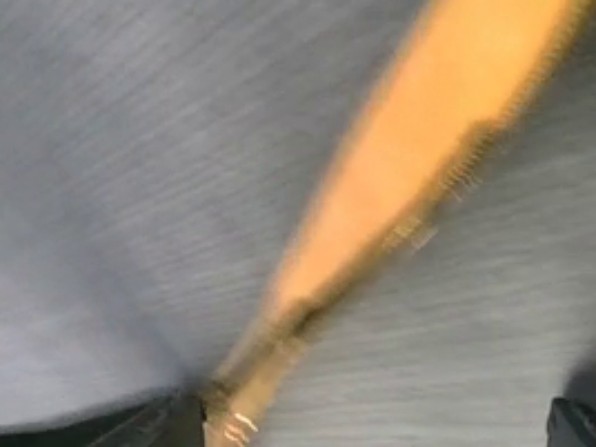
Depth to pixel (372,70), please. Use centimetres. 13.2
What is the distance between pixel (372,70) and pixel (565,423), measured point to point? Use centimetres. 6.0
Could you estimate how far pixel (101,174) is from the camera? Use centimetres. 19.8
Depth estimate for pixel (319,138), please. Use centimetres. 14.7
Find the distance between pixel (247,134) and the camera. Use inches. 6.2
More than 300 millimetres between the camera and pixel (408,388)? No.
